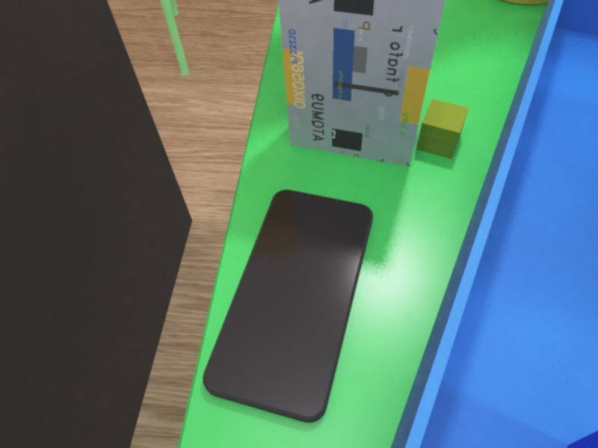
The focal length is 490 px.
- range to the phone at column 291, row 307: 31.9 centimeters
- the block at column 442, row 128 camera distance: 37.4 centimeters
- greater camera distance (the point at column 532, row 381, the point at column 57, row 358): The point at column 57, row 358
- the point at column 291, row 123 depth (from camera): 38.8 centimeters
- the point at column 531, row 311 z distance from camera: 31.5 centimeters
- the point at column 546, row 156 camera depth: 38.8 centimeters
